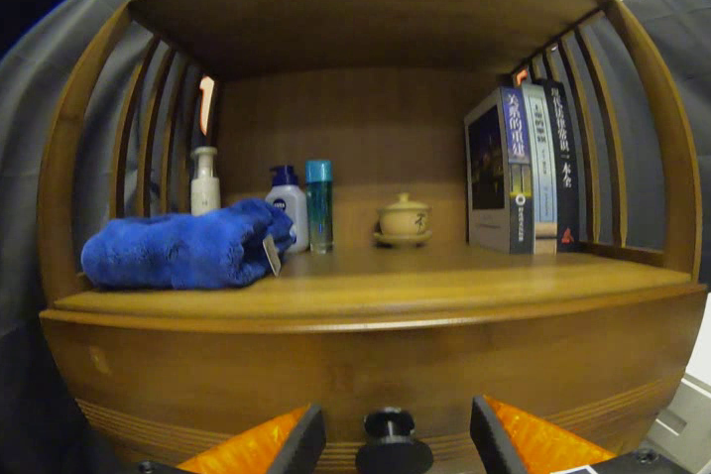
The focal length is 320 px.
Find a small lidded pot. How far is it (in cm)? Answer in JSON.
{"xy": [405, 220], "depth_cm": 44.8}
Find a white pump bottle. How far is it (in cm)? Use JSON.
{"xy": [203, 180], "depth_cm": 41.4}
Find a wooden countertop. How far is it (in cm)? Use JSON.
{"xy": [444, 288], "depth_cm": 20.4}
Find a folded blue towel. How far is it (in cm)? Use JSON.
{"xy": [187, 248], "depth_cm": 19.6}
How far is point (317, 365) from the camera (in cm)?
16.3
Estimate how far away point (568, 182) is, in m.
0.352
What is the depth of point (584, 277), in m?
0.214
